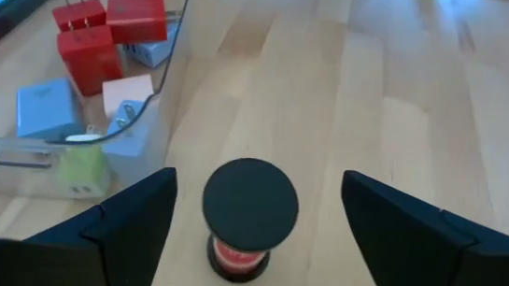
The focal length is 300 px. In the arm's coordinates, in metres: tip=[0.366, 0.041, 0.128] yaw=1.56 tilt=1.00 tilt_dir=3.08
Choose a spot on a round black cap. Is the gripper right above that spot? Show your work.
Round black cap: at (250, 196)
Where the gripper would land: (246, 218)
Error right in the picture ≈ 0.002 m
Error up in the picture ≈ 0.010 m
Picture right, in the arm's axes = (cos(yaw), sin(yaw)) = (cos(1.56), sin(1.56)) = (0.011, 1.000)
Picture up, in the arm's axes = (-sin(yaw), cos(yaw)) = (-1.000, 0.011)
Move = error right * picture right + error up * picture up = 0.002 * (0.011, 1.000) + 0.010 * (-1.000, 0.011) = (-0.010, 0.002) m
New position = tip + move = (0.366, 0.041) + (-0.010, 0.002) = (0.356, 0.043) m
Distance to move = sqrt((-0.010)^2 + 0.002^2) = 0.010 m
Lined up (within 0.02 m)? 0.010 < 0.02, so yes
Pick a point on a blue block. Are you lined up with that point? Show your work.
Blue block: at (49, 116)
Where the gripper would land: (246, 218)
Error right in the picture ≈ -0.152 m
Error up in the picture ≈ 0.108 m
Picture right, in the arm's axes = (cos(yaw), sin(yaw)) = (cos(1.56), sin(1.56)) = (0.011, 1.000)
Picture up, in the arm's axes = (-sin(yaw), cos(yaw)) = (-1.000, 0.011)
Move = error right * picture right + error up * picture up = -0.152 * (0.011, 1.000) + 0.108 * (-1.000, 0.011) = (-0.110, -0.151) m
New position = tip + move = (0.366, 0.041) + (-0.110, -0.151) = (0.256, -0.110) m
Distance to move = sqrt((-0.110)^2 + (-0.151)^2) = 0.187 m
Lined up (within 0.02 m)? 0.187 >= 0.02, so no
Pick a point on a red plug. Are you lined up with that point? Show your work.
Red plug: at (78, 15)
Where the gripper would land: (246, 218)
Error right in the picture ≈ -0.147 m
Error up in the picture ≈ 0.205 m
Picture right, in the arm's axes = (cos(yaw), sin(yaw)) = (cos(1.56), sin(1.56)) = (0.011, 1.000)
Picture up, in the arm's axes = (-sin(yaw), cos(yaw)) = (-1.000, 0.011)
Move = error right * picture right + error up * picture up = -0.147 * (0.011, 1.000) + 0.205 * (-1.000, 0.011) = (-0.207, -0.145) m
New position = tip + move = (0.366, 0.041) + (-0.207, -0.145) = (0.159, -0.104) m
Distance to move = sqrt((-0.207)^2 + (-0.145)^2) = 0.253 m
Lined up (within 0.02 m)? 0.253 >= 0.02, so no
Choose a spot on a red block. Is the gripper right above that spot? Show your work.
Red block: at (89, 54)
Where the gripper would land: (246, 218)
Error right in the picture ≈ -0.128 m
Error up in the picture ≈ 0.162 m
Picture right, in the arm's axes = (cos(yaw), sin(yaw)) = (cos(1.56), sin(1.56)) = (0.011, 1.000)
Picture up, in the arm's axes = (-sin(yaw), cos(yaw)) = (-1.000, 0.011)
Move = error right * picture right + error up * picture up = -0.128 * (0.011, 1.000) + 0.162 * (-1.000, 0.011) = (-0.163, -0.126) m
New position = tip + move = (0.366, 0.041) + (-0.163, -0.126) = (0.203, -0.085) m
Distance to move = sqrt((-0.163)^2 + (-0.126)^2) = 0.206 m
Lined up (within 0.02 m)? 0.206 >= 0.02, so no
